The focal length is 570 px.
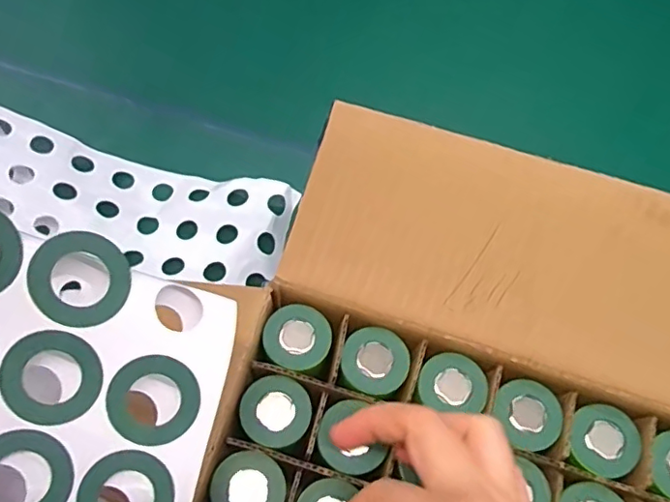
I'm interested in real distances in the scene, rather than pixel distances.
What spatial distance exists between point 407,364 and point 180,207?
263 millimetres

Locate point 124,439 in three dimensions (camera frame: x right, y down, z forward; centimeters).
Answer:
(-7.3, 6.5, 18.8)

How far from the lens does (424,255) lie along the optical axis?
280mm

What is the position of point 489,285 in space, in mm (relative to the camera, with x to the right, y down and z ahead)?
(72, 17, 273)

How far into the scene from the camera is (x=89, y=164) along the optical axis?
463 mm

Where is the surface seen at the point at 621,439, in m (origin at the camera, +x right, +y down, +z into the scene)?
(0.130, 0.087, 0.263)

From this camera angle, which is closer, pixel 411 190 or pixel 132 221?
pixel 411 190

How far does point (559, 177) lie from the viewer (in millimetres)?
279

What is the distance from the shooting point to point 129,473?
18.8cm

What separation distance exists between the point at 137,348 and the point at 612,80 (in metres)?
0.69

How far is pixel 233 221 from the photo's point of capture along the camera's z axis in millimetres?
448

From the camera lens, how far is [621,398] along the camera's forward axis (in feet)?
0.86

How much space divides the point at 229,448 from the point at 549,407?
150 mm

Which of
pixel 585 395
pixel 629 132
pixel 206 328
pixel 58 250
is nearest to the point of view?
pixel 58 250

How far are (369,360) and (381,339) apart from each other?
0.040 ft

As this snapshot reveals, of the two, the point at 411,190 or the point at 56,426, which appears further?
the point at 411,190

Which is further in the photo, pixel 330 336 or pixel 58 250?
pixel 330 336

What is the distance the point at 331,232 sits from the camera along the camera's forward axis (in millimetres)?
282

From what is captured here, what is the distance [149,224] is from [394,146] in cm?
24.4

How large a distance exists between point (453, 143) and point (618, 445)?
16.0 centimetres

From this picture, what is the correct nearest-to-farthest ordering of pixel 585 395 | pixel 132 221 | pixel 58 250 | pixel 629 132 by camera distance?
pixel 58 250 < pixel 585 395 < pixel 132 221 < pixel 629 132

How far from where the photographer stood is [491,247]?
0.908 ft

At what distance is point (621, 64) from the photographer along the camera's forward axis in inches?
27.83
